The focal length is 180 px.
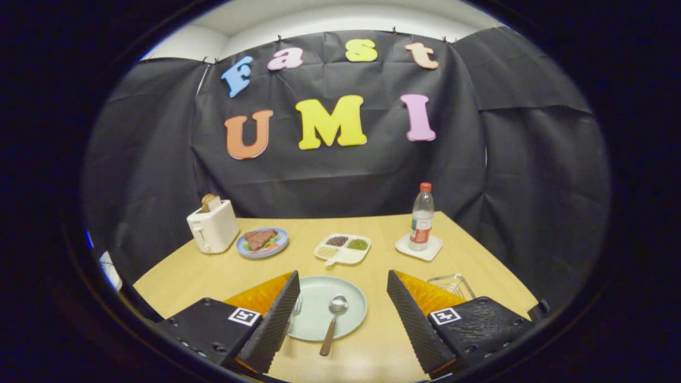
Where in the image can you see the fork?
[295, 308]

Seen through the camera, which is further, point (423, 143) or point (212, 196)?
point (423, 143)

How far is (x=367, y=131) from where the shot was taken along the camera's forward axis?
87.8cm

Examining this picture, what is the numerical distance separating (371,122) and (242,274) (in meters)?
0.938

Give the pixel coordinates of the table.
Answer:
(377, 335)

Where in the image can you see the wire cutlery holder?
(452,285)

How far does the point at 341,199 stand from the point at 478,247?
700mm

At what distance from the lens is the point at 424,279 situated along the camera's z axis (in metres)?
0.339

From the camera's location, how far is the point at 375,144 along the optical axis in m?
0.888

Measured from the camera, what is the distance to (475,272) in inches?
12.07

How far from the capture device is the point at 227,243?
0.514 metres

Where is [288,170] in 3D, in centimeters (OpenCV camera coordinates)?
(-27.3, -12.9, 90.9)

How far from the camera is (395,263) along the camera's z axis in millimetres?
431

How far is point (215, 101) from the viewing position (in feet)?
2.507

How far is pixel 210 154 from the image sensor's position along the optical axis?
2.720ft

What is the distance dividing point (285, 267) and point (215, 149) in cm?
88.8

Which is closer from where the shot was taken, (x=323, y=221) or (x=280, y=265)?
(x=280, y=265)

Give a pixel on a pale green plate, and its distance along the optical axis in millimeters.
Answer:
(321, 301), 294 millimeters

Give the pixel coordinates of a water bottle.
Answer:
(422, 217)

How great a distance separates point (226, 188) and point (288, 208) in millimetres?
405

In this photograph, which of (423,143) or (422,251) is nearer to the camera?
(422,251)

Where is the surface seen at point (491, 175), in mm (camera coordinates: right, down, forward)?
(873, -113, 754)
